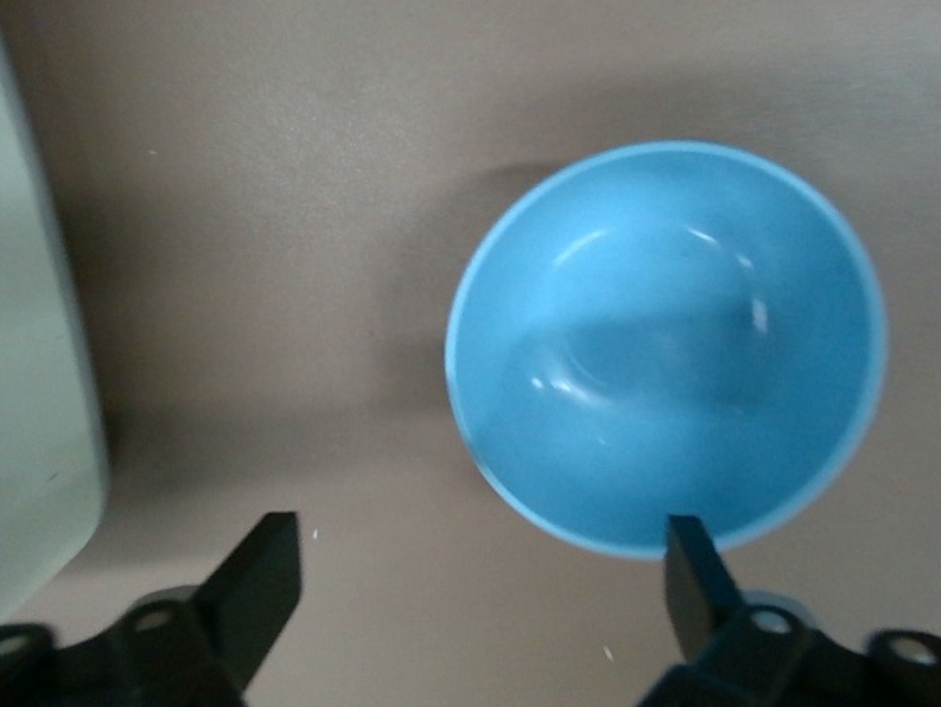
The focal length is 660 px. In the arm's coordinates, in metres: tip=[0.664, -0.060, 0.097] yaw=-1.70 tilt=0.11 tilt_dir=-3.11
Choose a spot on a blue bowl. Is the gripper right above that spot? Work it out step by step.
Blue bowl: pixel (665, 334)
Going straight down, the gripper lands at: (487, 477)
Gap right in the picture ~ 0.064 m
Gap up in the picture ~ 0.036 m
Picture right, in the arm's axes = (cos(yaw), sin(yaw)) = (cos(-1.70), sin(-1.70)) = (-0.129, -0.992)
Picture up, in the arm's axes = (-sin(yaw), cos(yaw)) = (0.992, -0.129)
Move = gap right * picture right + gap up * picture up = 0.064 * (-0.129, -0.992) + 0.036 * (0.992, -0.129) = (0.027, -0.068) m
Target = tip + move = (0.664, -0.060) + (0.027, -0.068) = (0.691, -0.128) m
Distance to move = sqrt(0.027**2 + (-0.068)**2) = 0.073 m
Lined up (within 0.02 m)? 0.073 >= 0.02, so no
